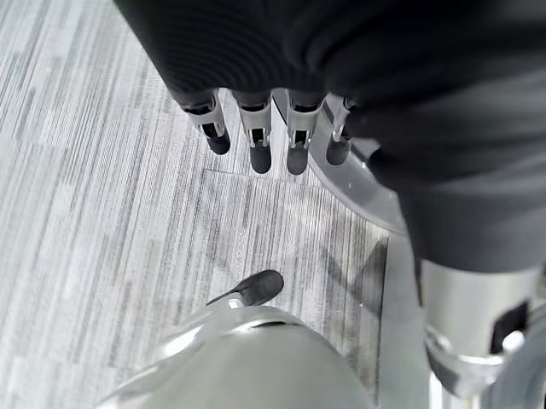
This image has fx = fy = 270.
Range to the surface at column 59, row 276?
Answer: ~553 mm
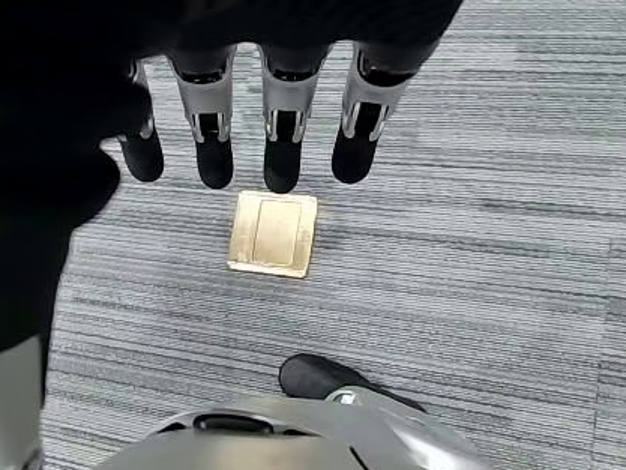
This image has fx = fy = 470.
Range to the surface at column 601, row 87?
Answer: ~592 mm
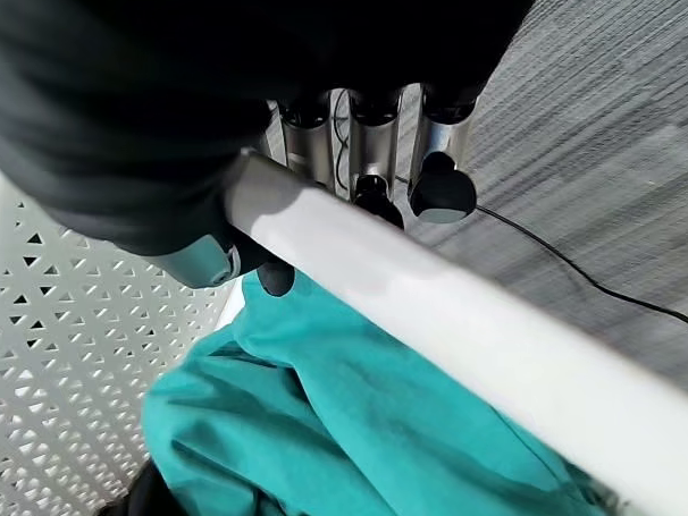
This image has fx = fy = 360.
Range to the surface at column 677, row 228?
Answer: ~520 mm
